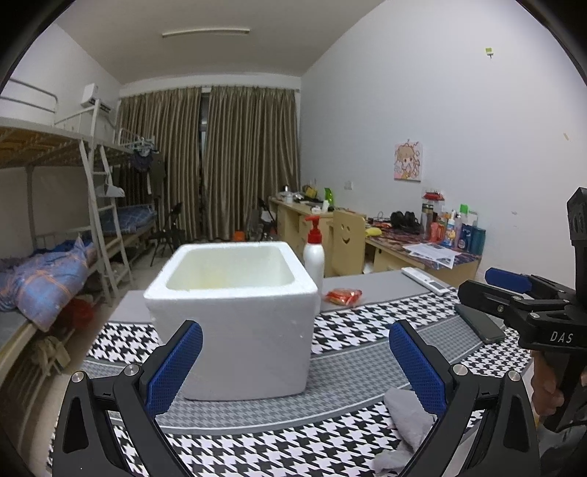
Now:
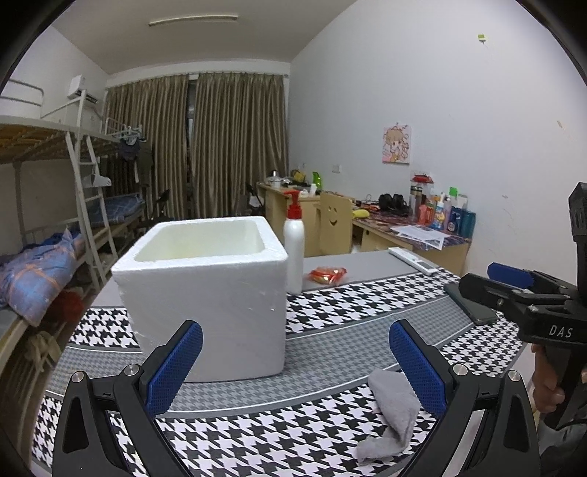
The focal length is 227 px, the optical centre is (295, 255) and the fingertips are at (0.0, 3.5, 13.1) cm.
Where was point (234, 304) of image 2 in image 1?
[266, 332]
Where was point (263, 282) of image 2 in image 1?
[295, 312]
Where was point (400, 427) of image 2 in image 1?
[414, 440]
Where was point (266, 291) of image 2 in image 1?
[297, 320]
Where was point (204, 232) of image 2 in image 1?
[229, 258]
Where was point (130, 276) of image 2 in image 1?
[164, 304]
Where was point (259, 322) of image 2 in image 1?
[287, 347]
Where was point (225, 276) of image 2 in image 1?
[259, 308]
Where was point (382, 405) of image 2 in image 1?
[397, 421]
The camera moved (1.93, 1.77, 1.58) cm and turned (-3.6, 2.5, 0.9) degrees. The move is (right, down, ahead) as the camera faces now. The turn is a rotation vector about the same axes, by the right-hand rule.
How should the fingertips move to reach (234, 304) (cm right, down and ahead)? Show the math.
Same point in image 1: (266, 332)
Lens distortion: small
With the camera's turn undone = (266, 332) rotated by (3.6, -2.5, -0.9) degrees = (258, 317)
Disparity in x = 258 - 234 = 24 px
Pixels from centre = 258 - 295 = -37 px
Depth = (focal length * move right - pixels from centre * move ahead) / disparity = (227 * 1.93 - (-37) * 1.58) / 24 = (438.11 - (-58.46)) / 24 = 496.57 / 24 = 20.7 cm
Right of the camera ~ -5.8 cm
Down from the camera ~ 4.6 cm
From the fingertips = (right, down, depth) - fingertips = (-5.8, 4.6, 20.7) - (0.0, 3.5, 13.1) = (-5.8, 1.1, 7.6) cm
Would the fingertips close on that exact spot? no
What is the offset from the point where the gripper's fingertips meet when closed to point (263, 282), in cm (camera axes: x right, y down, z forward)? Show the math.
Same point in image 1: (295, 312)
Lens distortion: small
With the camera's turn undone = (295, 312) rotated by (3.6, -2.5, -0.9) degrees = (286, 297)
Disparity in x = 286 - 263 = 23 px
Pixels from centre = 286 - 295 = -9 px
Depth = (focal length * move right - pixels from centre * move ahead) / disparity = (227 * 1.93 - (-9) * 1.58) / 23 = (438.11 - (-14.22)) / 23 = 452.33 / 23 = 19.7 cm
Right of the camera = (x - centre x) * depth / focal length = (263 - 295) * 19.7 / 227 = -2.8 cm
Down from the camera = (y - centre y) * depth / focal length = (282 - 255) * 19.7 / 227 = 2.3 cm
From the fingertips = (right, down, depth) - fingertips = (-2.8, 2.3, 19.7) - (0.0, 3.5, 13.1) = (-2.8, -1.2, 6.6) cm
Would the fingertips close on that exact spot? no
